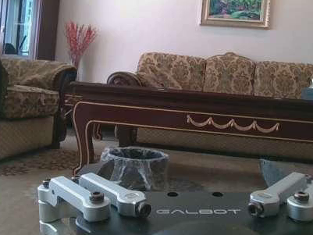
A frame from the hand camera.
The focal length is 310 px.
Prompt: So which is further, the bin near x=133, y=167 or point x=207, y=81? Use a full sentence.
Response: From the camera's viewpoint, the farther of the bin near x=133, y=167 and point x=207, y=81 is point x=207, y=81.

Prompt: What's the as-the-crow-flies distance from point x=213, y=99 to the bin near x=133, y=167? A rough figure will do. Use a full sentence.
Response: The vector from point x=213, y=99 to the bin near x=133, y=167 has a length of 65 cm.

Prompt: Let me know the depth of point x=232, y=52. A rough figure will do. Use a full sentence.
Response: Relative to the camera, point x=232, y=52 sits at a depth of 343 cm.

Prompt: Relative to the camera, is point x=240, y=167 nearer than point x=159, y=15? (Y/N)
Response: Y.

Prompt: How much greater is the camera distance to point x=34, y=27 than to point x=213, y=99? A rough figure will do. Use a full sentence.
Response: From the viewpoint, point x=34, y=27 is farther than point x=213, y=99 by approximately 195 cm.

Prompt: Any idea how far point x=34, y=27 is from point x=159, y=15? A rough figure will do. Use a full sentence.
Response: Point x=159, y=15 lies at a distance from point x=34, y=27 of about 144 cm.

Prompt: Tell me the distance from the viewpoint to point x=81, y=19. A rough figure will do. Use a full sentence.
Response: Along the camera's viewing axis, point x=81, y=19 is 379 cm out.

Prompt: distance point x=232, y=52 and point x=240, y=167
A rough figure will do. Use a full sentence.
Response: The 3D distance between point x=232, y=52 and point x=240, y=167 comes to 165 cm.

